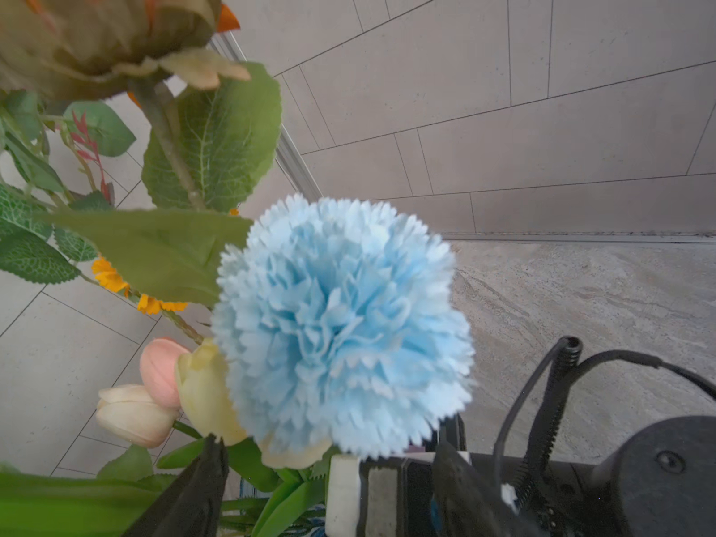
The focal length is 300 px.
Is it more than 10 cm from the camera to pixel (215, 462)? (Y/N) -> N
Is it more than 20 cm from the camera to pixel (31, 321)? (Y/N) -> Y
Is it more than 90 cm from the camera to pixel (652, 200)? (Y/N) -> N
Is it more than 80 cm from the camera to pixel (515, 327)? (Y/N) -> N
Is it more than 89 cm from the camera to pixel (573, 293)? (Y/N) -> N
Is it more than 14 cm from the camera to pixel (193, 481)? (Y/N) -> N
